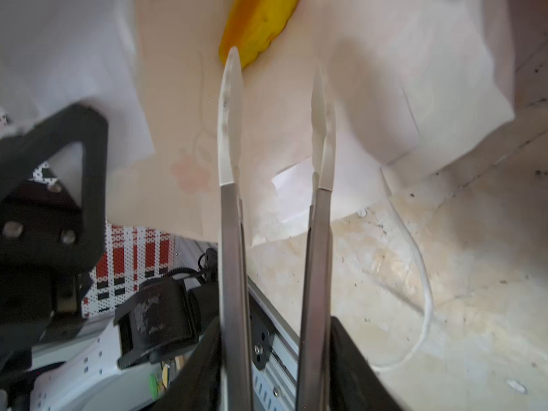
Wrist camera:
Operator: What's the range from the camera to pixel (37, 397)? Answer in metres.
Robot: Pixel (37, 397) is at a depth of 0.295 metres.
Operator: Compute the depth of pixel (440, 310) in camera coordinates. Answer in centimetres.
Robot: Pixel (440, 310) is at a depth of 15.3 centimetres.
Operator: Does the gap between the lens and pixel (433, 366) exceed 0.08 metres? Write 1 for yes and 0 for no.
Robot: 1
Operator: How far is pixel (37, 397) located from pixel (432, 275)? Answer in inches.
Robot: Pixel (37, 397) and pixel (432, 275) are 18.5 inches apart.
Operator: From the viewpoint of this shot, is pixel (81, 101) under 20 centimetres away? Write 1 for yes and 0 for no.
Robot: 1
